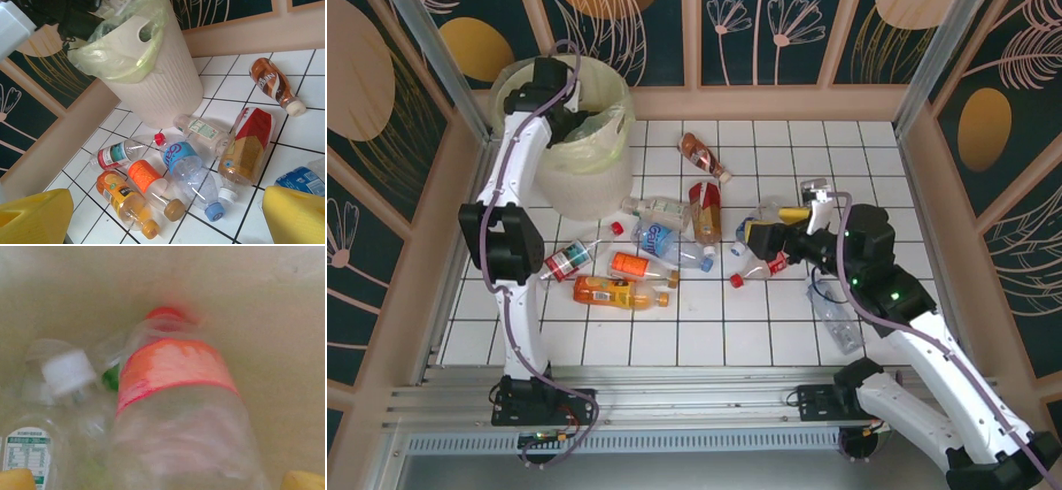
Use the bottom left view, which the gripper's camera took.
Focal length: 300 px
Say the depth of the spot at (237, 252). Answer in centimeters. It's 12.6 cm away.
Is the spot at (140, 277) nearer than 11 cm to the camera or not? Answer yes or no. no
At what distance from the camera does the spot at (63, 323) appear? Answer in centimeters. The camera is 21.4 cm from the spot at (63, 323).
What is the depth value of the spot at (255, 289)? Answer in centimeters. Around 14.0 cm.
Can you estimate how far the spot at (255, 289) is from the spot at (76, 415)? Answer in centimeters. Roughly 14.0 cm in a straight line.
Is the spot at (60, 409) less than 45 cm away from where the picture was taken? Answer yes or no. yes
